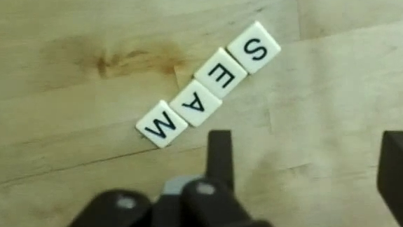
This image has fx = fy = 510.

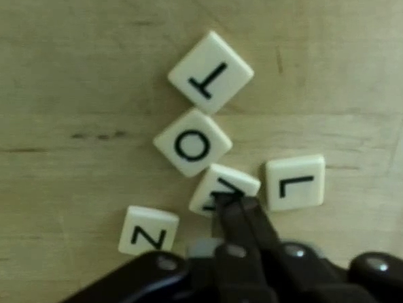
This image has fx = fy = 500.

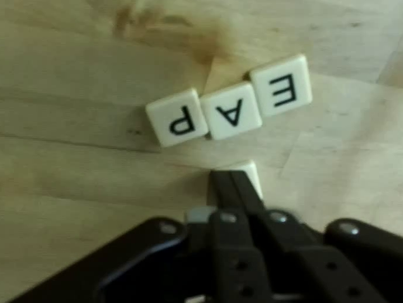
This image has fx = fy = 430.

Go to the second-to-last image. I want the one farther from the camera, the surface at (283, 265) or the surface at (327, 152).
The surface at (327, 152).
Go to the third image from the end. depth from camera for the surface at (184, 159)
0.262m.
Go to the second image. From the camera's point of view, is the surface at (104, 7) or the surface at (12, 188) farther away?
The surface at (12, 188).
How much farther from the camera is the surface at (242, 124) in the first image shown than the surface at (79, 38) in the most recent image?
0.123m.
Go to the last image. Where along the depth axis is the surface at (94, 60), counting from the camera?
0.139m.
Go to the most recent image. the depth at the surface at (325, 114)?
0.166m.
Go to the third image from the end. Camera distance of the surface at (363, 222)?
0.294m.
